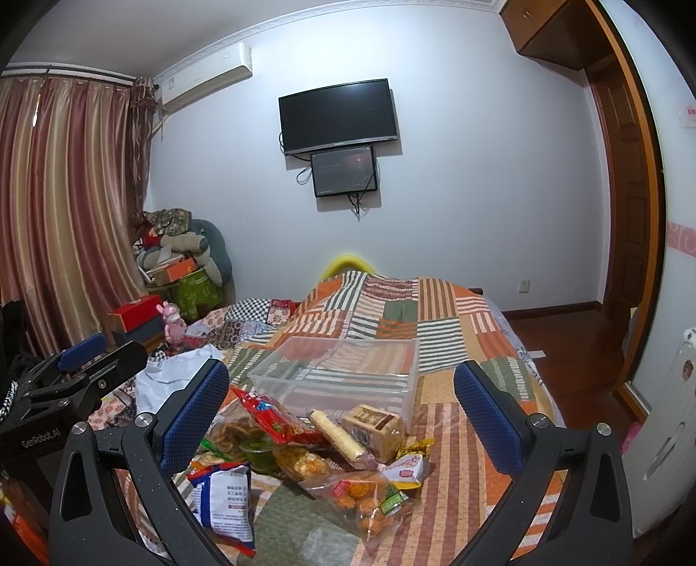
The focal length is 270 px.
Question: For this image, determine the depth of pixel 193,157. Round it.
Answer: 171 cm

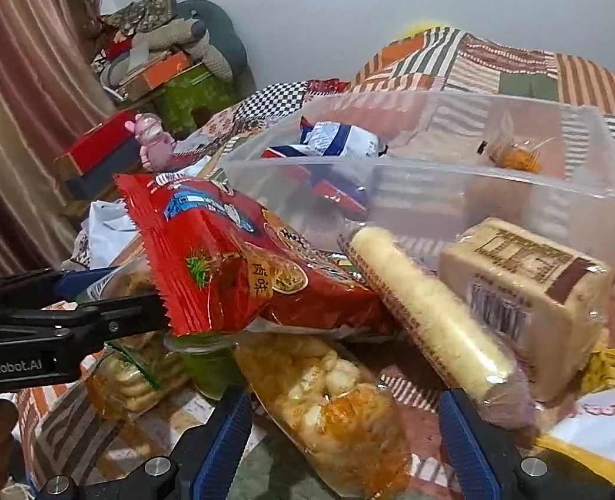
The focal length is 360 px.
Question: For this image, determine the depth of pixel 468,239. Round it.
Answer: 15 cm

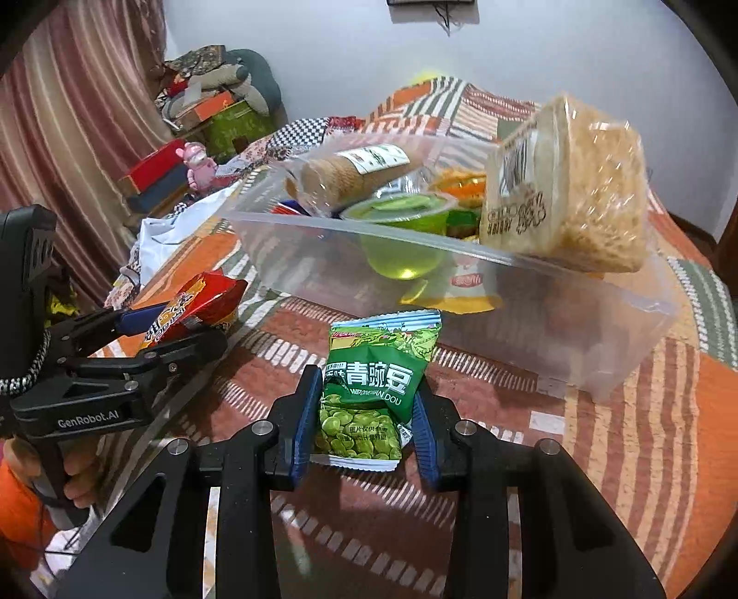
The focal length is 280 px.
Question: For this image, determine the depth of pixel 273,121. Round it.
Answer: 140 cm

